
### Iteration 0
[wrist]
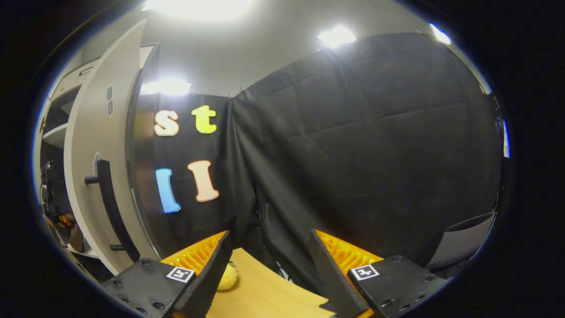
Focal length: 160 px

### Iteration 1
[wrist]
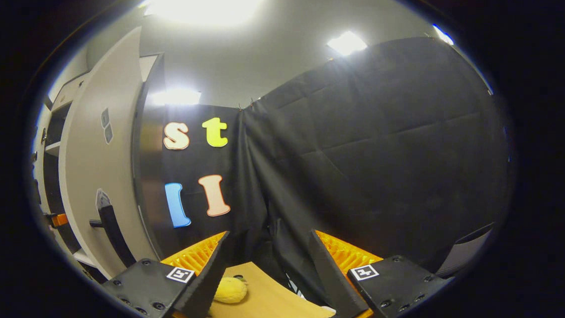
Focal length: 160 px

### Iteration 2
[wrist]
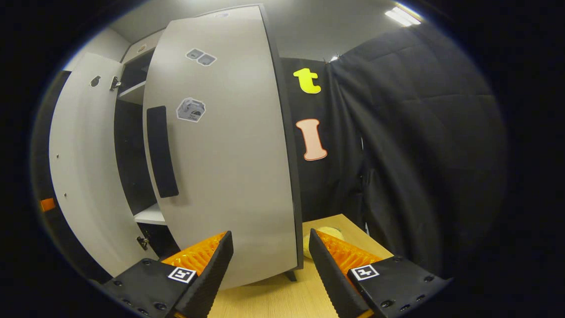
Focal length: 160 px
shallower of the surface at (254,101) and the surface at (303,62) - the surface at (254,101)
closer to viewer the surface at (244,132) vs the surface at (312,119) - the surface at (244,132)
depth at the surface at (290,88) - 39.7 inches
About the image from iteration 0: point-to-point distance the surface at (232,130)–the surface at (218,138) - 5.5 inches
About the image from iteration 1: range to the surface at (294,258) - 31.2 inches
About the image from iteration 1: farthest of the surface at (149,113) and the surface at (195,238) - the surface at (195,238)
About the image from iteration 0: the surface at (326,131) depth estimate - 27.9 inches
